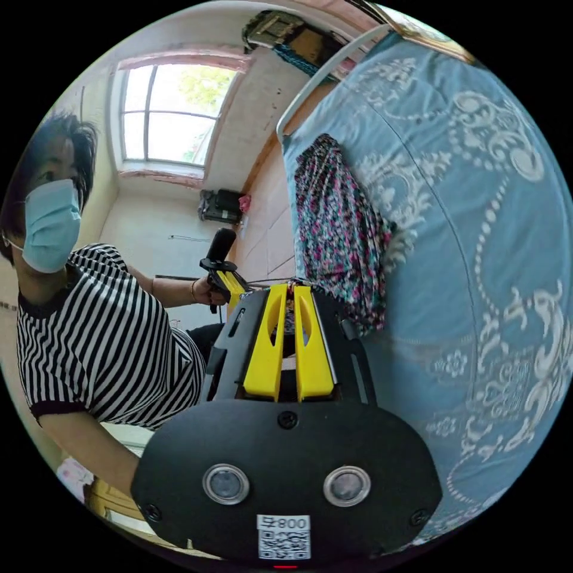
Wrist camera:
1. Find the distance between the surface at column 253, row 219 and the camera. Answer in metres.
2.38
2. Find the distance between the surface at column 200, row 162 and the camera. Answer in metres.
2.12
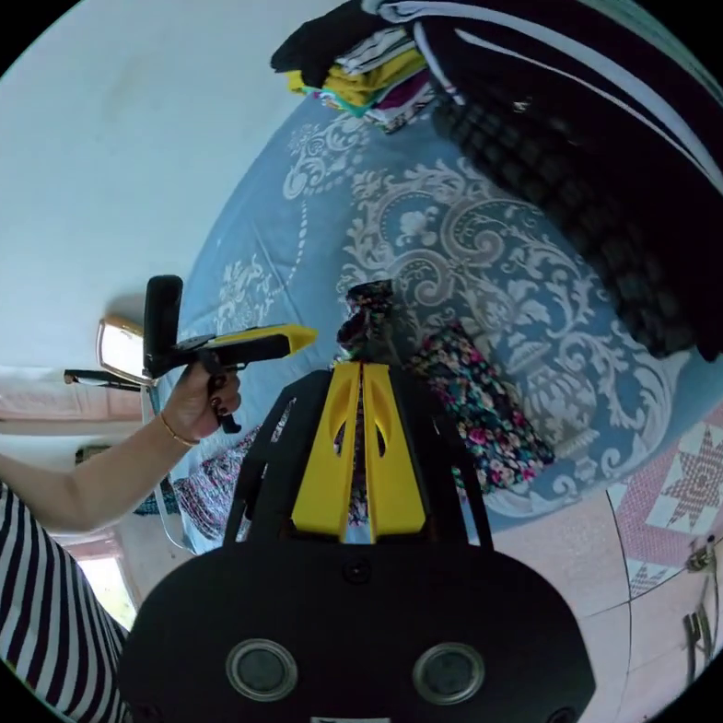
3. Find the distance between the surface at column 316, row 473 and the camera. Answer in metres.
0.07
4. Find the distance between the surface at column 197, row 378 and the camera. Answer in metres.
0.22
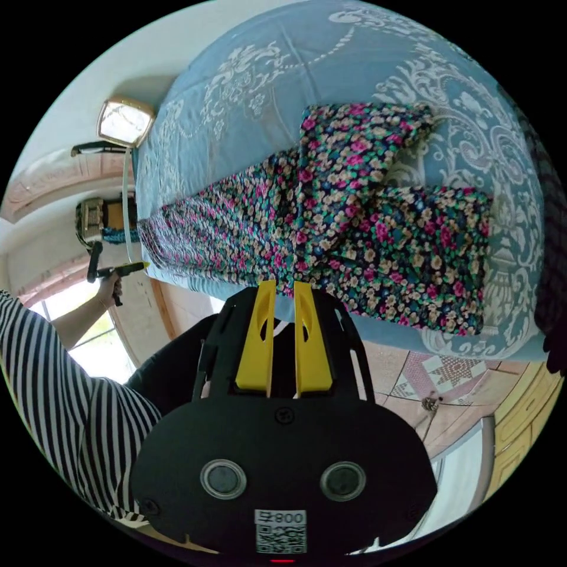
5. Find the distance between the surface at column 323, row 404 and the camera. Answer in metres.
0.05
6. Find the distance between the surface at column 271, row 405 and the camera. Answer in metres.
0.05
